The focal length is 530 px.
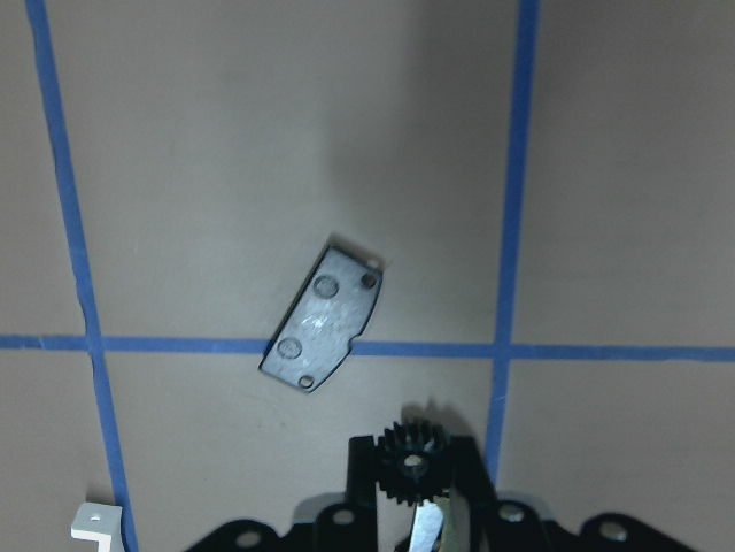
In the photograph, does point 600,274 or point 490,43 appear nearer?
point 490,43

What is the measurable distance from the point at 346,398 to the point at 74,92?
0.225 metres

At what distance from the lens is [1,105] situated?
0.899ft

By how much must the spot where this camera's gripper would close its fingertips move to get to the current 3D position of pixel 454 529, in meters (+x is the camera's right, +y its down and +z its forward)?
(0.008, 0.005, -0.028)

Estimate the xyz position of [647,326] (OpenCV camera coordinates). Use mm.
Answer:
(162, 28, 311)

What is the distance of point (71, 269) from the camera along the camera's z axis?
30.3 cm

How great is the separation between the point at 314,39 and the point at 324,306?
0.454 feet

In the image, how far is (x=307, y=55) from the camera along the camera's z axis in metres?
0.266

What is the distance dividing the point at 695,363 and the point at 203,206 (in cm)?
30.1

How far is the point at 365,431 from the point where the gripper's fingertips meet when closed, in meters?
0.182

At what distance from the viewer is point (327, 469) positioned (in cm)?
34.7

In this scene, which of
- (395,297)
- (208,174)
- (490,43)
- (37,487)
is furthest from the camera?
(37,487)

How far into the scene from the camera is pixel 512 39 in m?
0.262

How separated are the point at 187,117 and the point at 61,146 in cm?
7.0

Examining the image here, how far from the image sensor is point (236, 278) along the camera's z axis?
0.304m

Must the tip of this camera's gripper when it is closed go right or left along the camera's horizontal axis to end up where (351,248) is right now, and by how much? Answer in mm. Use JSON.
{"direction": "left", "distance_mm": 23}

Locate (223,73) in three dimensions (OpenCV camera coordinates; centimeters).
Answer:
(-7.4, -10.3, 26.8)

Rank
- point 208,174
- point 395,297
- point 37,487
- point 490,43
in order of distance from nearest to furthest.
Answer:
point 490,43 → point 208,174 → point 395,297 → point 37,487

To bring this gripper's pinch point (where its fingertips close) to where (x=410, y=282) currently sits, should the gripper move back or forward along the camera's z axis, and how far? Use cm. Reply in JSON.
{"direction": "forward", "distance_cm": 14.4}

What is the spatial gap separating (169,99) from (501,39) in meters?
0.170

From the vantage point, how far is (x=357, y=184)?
0.286 metres

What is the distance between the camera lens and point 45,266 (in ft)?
0.992

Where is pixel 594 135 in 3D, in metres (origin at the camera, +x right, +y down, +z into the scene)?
(0.116, -0.074, 0.276)

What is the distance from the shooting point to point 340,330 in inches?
11.97

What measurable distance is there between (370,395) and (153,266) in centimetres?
14.8
